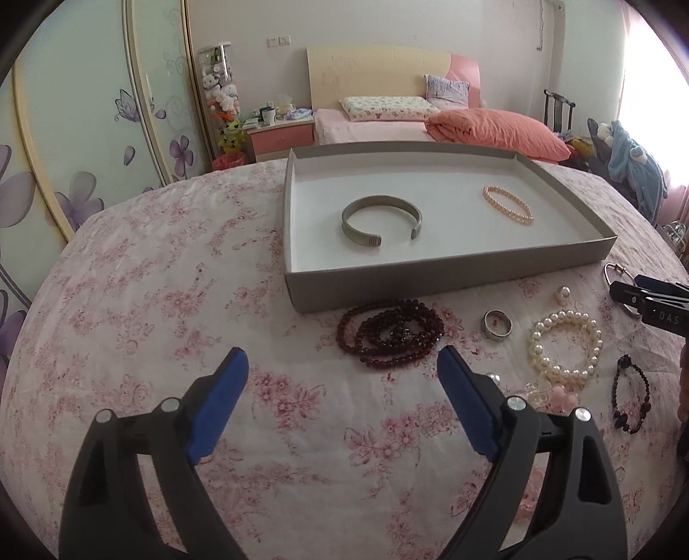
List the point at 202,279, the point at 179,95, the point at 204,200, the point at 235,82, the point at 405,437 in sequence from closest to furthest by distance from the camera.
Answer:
the point at 405,437
the point at 202,279
the point at 204,200
the point at 179,95
the point at 235,82

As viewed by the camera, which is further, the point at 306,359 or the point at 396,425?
the point at 306,359

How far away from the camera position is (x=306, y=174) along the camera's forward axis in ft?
0.947

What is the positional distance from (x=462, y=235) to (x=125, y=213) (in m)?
0.440

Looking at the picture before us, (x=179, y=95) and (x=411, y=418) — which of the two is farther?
(x=179, y=95)

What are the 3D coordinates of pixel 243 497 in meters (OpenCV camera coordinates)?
(-0.048, 0.103, 0.088)

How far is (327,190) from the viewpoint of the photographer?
10.35 inches

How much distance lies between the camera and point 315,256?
0.639ft

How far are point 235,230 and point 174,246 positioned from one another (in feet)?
0.218

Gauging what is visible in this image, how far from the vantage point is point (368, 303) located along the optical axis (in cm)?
16.4

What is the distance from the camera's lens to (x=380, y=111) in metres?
1.458

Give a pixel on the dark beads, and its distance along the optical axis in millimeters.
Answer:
[390, 338], 148 millimeters

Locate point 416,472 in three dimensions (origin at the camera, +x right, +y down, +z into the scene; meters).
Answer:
(0.034, 0.089, 0.097)

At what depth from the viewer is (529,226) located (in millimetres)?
220

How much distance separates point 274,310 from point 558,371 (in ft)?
0.610

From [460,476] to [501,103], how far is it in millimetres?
3017

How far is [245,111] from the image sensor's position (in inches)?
66.45

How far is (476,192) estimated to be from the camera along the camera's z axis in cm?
26.2
